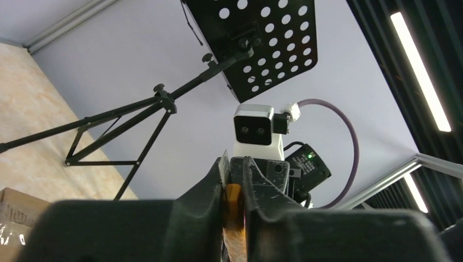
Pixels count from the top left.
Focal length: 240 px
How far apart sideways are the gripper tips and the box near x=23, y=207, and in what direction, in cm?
Left: 25 centimeters
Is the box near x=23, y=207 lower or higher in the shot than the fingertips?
Lower
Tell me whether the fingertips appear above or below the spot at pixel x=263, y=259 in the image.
Above
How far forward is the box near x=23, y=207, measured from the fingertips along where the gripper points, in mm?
29 millimeters
